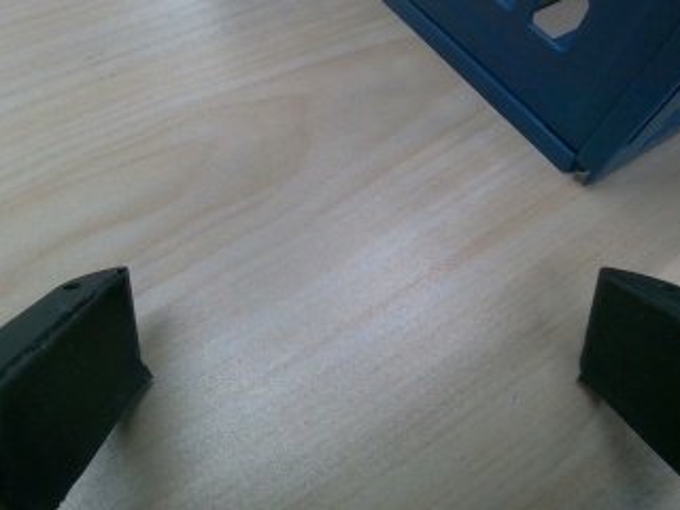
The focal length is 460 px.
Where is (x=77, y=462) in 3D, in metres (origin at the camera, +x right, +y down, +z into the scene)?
(-0.039, 0.030, 0.065)

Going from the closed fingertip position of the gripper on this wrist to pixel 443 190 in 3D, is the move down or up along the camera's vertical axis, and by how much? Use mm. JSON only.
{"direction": "up", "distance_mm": 23}

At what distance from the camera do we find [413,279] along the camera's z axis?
0.11 metres

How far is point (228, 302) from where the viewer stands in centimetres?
10.2

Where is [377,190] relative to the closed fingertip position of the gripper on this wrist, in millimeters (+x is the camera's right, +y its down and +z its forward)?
(6, -23, 4)

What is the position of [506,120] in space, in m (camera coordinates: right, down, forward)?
(0.045, -0.037, 0.129)

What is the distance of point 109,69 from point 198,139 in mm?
41

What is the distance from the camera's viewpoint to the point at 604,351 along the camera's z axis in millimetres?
82

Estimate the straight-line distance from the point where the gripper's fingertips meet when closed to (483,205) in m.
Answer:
0.04

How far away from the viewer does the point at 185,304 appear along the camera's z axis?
101 mm

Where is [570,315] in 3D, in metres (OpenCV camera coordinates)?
(0.051, 0.013, 0.104)

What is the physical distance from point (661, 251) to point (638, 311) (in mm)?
50

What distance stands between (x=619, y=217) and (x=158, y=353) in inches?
4.45

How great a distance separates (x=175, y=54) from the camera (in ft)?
0.45

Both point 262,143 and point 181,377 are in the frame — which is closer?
point 181,377

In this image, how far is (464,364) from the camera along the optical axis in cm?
9.8

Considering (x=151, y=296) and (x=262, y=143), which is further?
(x=262, y=143)

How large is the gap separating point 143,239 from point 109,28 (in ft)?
0.26

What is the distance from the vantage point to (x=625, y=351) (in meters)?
0.08

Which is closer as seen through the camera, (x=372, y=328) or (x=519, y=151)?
(x=372, y=328)

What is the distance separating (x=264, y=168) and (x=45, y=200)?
2.22 inches

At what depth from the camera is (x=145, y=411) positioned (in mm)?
91

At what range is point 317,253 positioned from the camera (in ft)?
0.36

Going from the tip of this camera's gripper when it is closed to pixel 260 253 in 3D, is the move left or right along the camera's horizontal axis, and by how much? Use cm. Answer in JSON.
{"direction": "left", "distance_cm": 2.2}

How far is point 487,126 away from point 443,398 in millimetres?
75
